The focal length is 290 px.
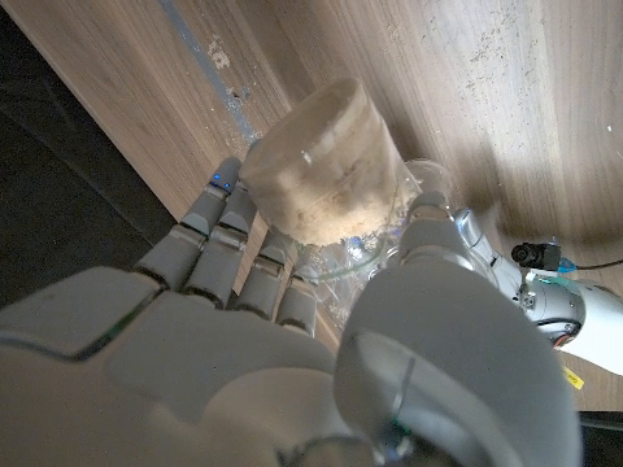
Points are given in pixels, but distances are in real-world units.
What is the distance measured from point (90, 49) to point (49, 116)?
0.131 metres

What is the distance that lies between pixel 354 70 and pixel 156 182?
0.416 meters

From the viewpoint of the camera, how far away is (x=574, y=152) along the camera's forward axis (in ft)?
1.260

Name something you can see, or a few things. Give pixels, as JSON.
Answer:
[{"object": "sugar", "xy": [318, 149]}]

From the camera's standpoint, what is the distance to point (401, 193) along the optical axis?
0.110m

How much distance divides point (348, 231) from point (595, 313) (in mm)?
329

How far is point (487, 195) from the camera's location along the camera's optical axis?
1.424ft

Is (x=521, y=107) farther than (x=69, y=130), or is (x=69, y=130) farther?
(x=69, y=130)

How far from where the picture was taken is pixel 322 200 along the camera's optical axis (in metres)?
0.105

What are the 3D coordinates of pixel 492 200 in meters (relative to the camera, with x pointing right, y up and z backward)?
(0.253, 0.042, -0.437)

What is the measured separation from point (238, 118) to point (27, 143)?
0.338 m

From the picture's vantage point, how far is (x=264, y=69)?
401 mm

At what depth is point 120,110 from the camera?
18.99 inches

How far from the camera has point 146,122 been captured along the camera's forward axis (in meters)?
0.485

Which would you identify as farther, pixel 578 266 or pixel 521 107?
pixel 578 266

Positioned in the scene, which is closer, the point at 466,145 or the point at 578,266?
the point at 466,145

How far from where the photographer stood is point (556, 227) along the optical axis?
1.441 feet

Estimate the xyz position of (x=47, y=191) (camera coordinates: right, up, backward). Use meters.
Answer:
(-0.423, 0.062, -0.423)
